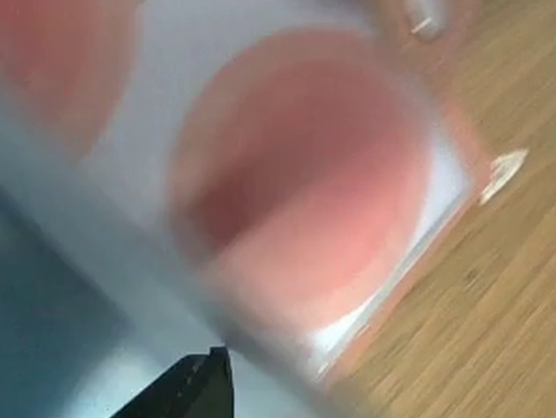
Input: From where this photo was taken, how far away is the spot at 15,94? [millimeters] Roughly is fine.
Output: 104 millimeters
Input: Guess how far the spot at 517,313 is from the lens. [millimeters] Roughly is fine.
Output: 183 millimeters
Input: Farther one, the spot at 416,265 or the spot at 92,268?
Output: the spot at 416,265
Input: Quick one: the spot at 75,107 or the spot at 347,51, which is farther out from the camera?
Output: the spot at 347,51
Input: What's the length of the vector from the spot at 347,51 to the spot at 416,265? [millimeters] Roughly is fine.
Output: 50 millimeters
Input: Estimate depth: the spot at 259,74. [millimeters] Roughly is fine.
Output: 122 millimeters
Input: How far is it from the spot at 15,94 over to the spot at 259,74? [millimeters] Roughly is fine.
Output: 37 millimeters
